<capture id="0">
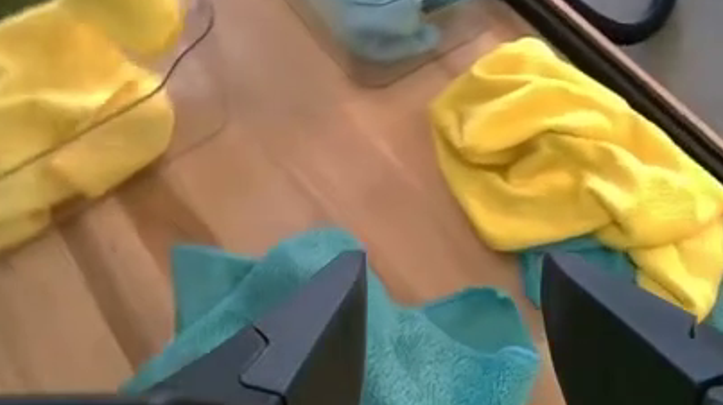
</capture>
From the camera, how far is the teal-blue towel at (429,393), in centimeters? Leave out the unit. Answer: 34.0
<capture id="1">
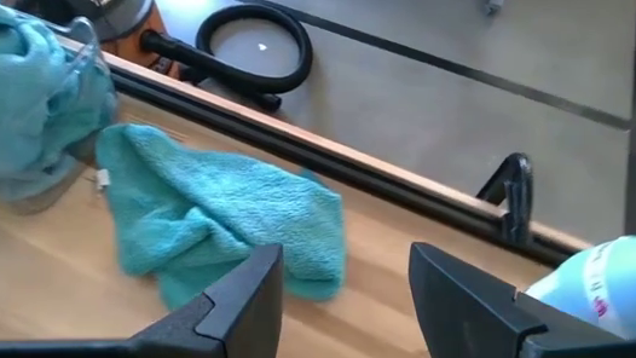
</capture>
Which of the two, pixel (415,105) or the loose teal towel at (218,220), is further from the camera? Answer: pixel (415,105)
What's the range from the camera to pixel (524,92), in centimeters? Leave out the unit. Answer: 173.4
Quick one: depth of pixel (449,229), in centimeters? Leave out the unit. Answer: 37.5
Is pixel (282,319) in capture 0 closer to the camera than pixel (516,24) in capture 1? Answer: yes
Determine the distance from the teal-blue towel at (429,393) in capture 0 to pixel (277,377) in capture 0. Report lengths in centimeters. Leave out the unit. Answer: 29.6
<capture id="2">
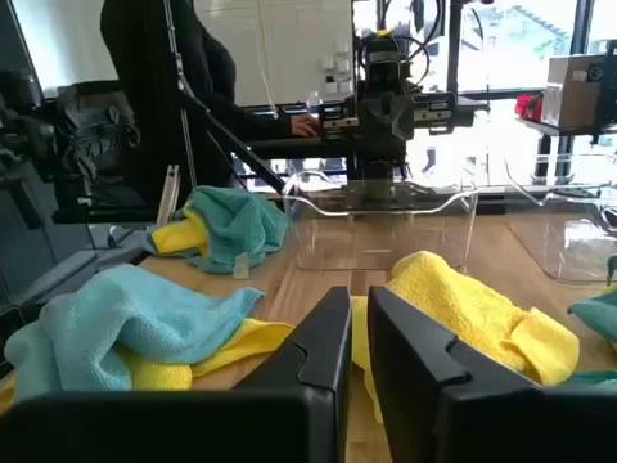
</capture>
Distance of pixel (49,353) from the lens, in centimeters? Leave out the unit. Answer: 31.5
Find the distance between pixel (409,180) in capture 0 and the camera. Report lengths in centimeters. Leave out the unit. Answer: 43.9
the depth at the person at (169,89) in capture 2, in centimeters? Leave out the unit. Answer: 72.1
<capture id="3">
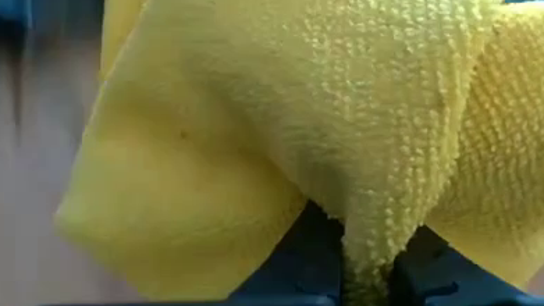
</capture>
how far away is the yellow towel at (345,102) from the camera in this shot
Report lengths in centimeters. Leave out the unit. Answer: 8.2
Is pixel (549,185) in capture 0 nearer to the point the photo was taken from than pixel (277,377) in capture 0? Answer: no
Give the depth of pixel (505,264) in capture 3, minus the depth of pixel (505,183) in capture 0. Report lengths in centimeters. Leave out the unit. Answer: -30.6
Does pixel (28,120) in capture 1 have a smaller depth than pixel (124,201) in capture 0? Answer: yes
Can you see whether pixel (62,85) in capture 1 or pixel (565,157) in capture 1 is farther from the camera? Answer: pixel (565,157) in capture 1
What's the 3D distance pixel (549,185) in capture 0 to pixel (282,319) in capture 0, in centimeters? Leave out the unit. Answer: 35.0
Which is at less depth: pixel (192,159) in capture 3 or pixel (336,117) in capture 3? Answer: pixel (336,117) in capture 3
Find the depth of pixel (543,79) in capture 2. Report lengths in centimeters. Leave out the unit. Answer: 261.5
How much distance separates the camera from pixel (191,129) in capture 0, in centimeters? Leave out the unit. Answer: 46.2
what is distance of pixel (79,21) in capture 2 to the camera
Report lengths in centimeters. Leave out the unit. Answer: 311.1
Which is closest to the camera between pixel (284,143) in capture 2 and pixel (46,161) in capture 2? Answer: pixel (46,161) in capture 2
